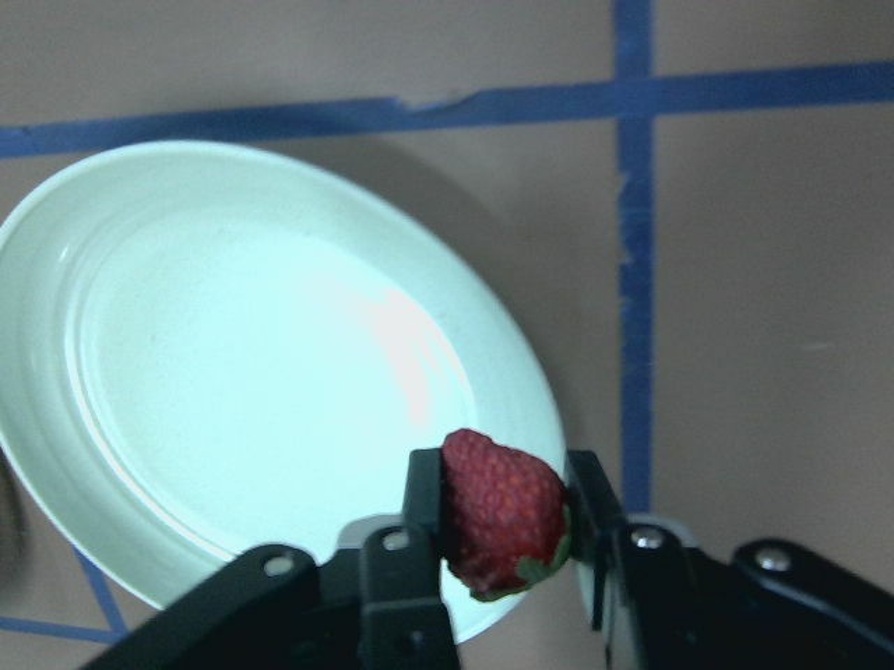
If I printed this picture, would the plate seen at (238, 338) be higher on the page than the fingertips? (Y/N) Y.
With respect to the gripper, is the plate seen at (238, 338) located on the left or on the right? Left.
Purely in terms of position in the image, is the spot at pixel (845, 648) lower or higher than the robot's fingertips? Lower.
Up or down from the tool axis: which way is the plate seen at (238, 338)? Up.
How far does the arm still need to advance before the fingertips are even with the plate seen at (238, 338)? ~2.5 inches.
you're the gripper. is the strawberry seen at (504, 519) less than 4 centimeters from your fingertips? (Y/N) Y.
